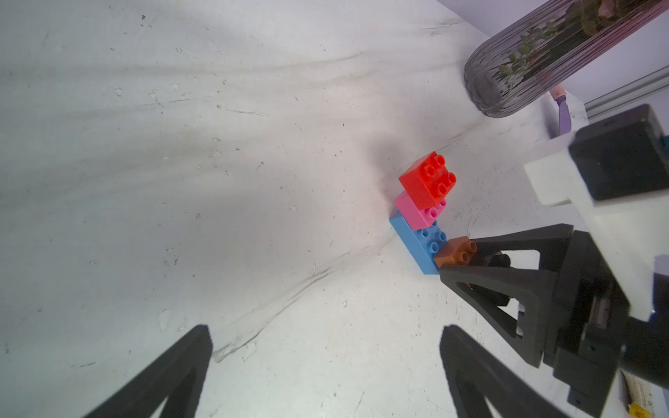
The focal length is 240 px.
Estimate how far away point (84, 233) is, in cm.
13.4
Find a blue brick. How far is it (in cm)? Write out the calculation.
Location: (423, 241)
Endpoints: (407, 249), (439, 228)
Size in pixels = √((439 - 407)² + (249 - 228)²) = 38 px
Actual size ≈ 3.6 cm
Depth = focal length × actual size / size in pixels = 240 × 3.6 / 38 = 22.7 cm
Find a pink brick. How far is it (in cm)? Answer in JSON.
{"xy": [419, 218], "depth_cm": 19.8}
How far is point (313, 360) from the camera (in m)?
0.17
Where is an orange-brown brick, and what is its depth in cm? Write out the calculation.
Location: (458, 251)
Endpoints: (454, 238), (456, 264)
Size in pixels = √((456 - 454)² + (264 - 238)²) = 26 px
Actual size ≈ 2.4 cm
Depth = focal length × actual size / size in pixels = 240 × 2.4 / 26 = 22.2 cm
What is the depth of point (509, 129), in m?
0.37
